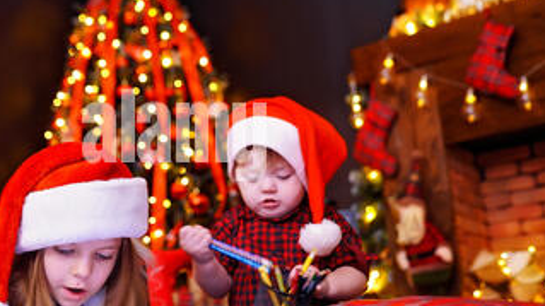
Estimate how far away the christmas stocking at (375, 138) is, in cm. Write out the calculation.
Opposite edges: (375, 98), (375, 170)
True size ≈ 32.9 cm
Size in pixels = 170 − 98 = 72 px
Focal length ≈ 730 px
Distance from the camera = focal length × true size / size in pixels = 730 × 32.9 / 72 = 333.6 cm
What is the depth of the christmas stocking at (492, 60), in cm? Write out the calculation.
Opposite edges: (492, 20), (492, 96)
True size ≈ 31.3 cm
Size in pixels = 96 − 20 = 76 px
Distance from the camera = focal length × true size / size in pixels = 730 × 31.3 / 76 = 300.6 cm
